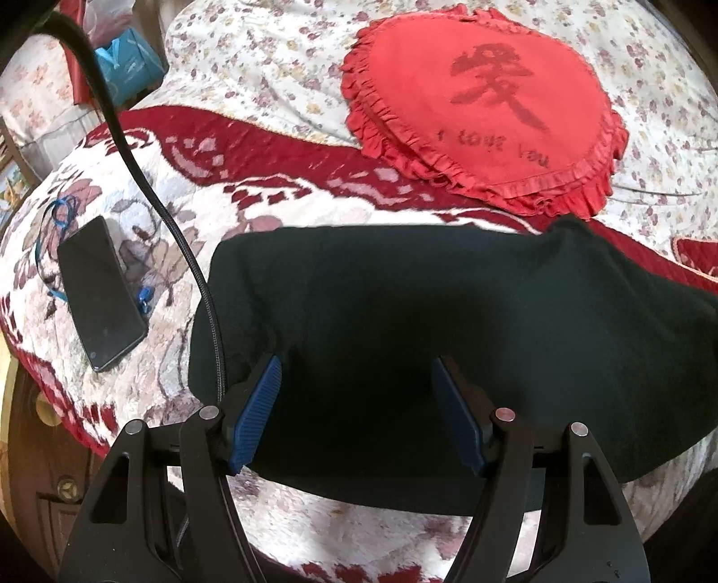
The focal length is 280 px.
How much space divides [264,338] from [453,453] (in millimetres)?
117

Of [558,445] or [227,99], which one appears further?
[227,99]

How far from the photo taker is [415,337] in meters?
0.145

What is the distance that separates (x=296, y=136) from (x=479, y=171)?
0.262 meters

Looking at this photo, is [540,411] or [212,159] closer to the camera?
[540,411]

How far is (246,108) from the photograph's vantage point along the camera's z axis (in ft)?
1.209

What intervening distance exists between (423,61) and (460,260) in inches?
9.97

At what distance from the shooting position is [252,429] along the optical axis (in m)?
0.080

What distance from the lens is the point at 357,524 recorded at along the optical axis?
0.392ft

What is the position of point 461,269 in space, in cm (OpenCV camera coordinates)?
(6.5, -1.6, 16.2)

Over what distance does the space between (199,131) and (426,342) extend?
0.385 m

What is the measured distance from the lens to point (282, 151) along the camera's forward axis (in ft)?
1.059

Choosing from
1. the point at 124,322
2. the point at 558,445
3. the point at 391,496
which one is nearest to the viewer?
the point at 558,445

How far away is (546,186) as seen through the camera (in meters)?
0.240

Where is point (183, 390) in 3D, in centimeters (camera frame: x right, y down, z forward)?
(-11.9, 6.6, 15.6)

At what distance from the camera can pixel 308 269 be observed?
0.160 metres

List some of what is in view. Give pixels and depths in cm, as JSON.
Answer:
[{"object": "black pants", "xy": [404, 314], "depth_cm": 15.1}]

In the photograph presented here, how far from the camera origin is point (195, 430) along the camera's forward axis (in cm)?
6.5
